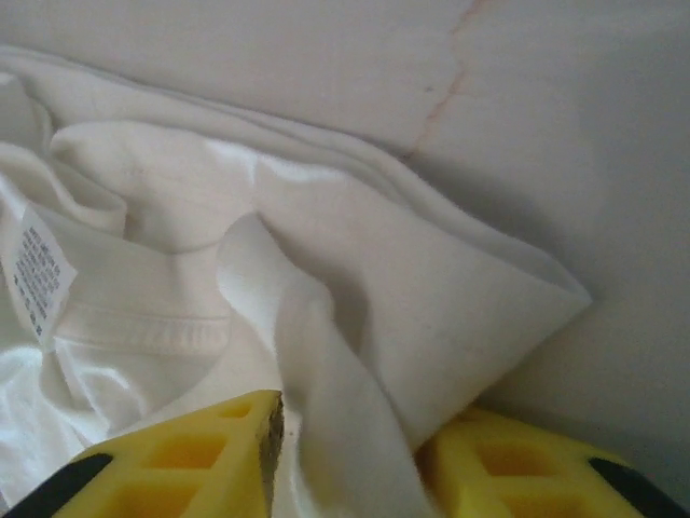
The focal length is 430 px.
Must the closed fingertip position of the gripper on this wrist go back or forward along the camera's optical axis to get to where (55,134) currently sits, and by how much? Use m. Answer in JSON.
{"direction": "forward", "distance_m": 0.025}

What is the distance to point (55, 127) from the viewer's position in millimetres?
132

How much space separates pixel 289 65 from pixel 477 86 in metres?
0.04

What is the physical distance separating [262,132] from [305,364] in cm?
5.1

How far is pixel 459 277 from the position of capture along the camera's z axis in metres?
0.07

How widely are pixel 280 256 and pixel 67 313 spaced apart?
2.15 inches

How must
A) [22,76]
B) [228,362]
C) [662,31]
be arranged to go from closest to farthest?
[662,31]
[228,362]
[22,76]

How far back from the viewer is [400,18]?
0.240 feet

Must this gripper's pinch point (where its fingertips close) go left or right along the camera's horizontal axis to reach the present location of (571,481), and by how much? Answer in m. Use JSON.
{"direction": "right", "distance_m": 0.031}

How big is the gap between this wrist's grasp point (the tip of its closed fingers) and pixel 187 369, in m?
0.04

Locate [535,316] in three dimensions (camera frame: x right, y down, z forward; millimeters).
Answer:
(30, 9, 66)

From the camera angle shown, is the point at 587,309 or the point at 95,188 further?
the point at 95,188

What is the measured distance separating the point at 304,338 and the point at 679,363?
2.34 inches

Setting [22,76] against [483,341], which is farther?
[22,76]

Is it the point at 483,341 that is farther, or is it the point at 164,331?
the point at 164,331

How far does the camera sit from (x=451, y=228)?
2.82 inches

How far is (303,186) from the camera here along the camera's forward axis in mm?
82

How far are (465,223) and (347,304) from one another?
0.03 m

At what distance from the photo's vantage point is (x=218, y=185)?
0.10 metres

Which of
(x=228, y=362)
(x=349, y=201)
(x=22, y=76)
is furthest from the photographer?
(x=22, y=76)

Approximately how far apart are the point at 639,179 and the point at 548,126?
0.049ft

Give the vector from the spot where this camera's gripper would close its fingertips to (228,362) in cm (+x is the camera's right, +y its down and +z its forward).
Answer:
(-2.8, -1.0, 0.4)

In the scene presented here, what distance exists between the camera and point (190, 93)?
10.7 cm

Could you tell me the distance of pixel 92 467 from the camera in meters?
0.06

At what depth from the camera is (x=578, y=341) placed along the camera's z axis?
0.230ft

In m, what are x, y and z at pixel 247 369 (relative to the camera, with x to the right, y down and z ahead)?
(-0.021, 0.025, 0.095)

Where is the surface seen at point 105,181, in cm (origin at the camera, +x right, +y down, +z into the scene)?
(-6.4, -2.1, 11.4)
